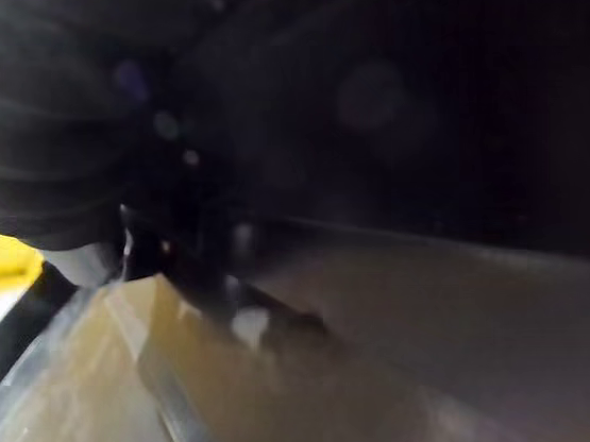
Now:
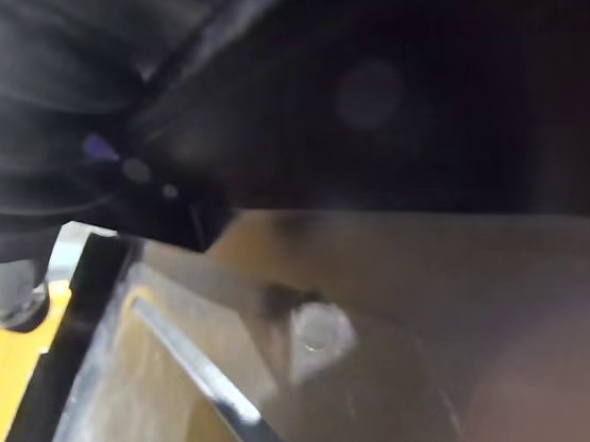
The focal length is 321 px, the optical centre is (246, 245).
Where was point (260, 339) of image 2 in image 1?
moved
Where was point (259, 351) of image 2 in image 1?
moved
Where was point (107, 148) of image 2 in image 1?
on the gripper
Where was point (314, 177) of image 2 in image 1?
on the gripper
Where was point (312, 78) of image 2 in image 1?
on the gripper
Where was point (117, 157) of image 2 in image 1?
on the gripper
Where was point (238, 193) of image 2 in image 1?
on the gripper
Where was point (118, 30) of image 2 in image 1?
on the gripper
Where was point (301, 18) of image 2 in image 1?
on the gripper
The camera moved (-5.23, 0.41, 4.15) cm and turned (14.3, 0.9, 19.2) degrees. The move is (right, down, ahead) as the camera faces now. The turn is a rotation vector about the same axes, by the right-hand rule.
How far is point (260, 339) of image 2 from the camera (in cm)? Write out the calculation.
Match in image 1: it moved, so can't triangulate
Depth ≈ 7.0 cm
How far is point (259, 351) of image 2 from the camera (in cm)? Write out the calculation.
Match in image 1: it moved, so can't triangulate
Depth ≈ 6.9 cm
